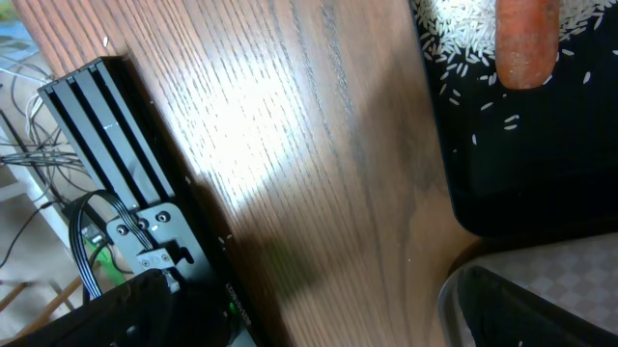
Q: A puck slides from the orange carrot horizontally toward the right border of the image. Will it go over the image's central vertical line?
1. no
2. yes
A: 1.
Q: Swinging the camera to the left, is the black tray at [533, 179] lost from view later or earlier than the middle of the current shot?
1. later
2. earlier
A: 2.
